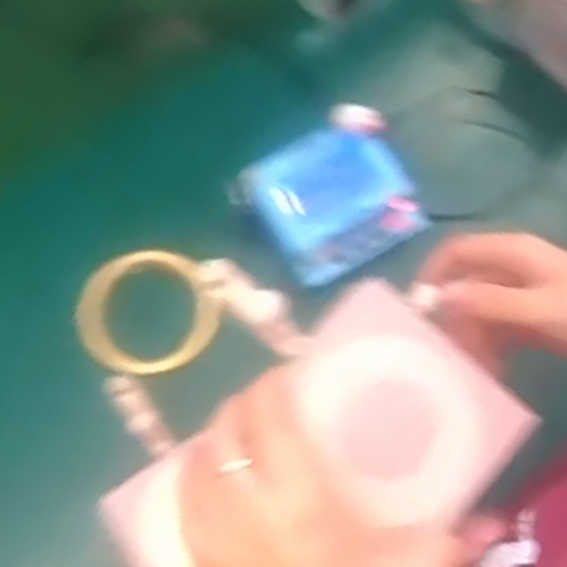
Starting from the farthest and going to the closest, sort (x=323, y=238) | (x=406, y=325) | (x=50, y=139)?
(x=50, y=139) → (x=323, y=238) → (x=406, y=325)

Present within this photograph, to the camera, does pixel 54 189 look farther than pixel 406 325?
Yes

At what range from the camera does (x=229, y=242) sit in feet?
3.019

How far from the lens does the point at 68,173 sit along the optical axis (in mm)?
909

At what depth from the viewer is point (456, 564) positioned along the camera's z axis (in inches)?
14.95

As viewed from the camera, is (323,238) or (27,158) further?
(27,158)

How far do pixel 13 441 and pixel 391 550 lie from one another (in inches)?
24.83

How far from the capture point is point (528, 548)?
40.2 centimetres

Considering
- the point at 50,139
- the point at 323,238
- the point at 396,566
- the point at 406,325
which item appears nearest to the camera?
the point at 396,566

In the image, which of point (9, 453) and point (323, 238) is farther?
point (9, 453)

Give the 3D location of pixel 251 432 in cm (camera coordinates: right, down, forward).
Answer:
(-1.4, 6.6, 39.2)

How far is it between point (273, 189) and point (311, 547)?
326mm

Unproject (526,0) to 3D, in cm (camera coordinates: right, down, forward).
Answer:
(19.7, -22.9, 69.0)

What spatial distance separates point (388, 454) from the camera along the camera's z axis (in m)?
0.407

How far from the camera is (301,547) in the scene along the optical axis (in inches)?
14.64

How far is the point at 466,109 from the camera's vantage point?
720 millimetres

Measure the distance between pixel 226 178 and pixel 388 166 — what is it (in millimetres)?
283

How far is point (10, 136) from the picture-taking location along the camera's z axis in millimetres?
886

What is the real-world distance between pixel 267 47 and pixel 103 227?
27.4cm

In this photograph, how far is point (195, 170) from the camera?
0.907m

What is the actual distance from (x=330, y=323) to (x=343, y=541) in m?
0.102

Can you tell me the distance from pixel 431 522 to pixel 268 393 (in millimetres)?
94

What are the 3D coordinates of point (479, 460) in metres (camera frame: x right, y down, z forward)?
(0.092, 0.082, 0.410)
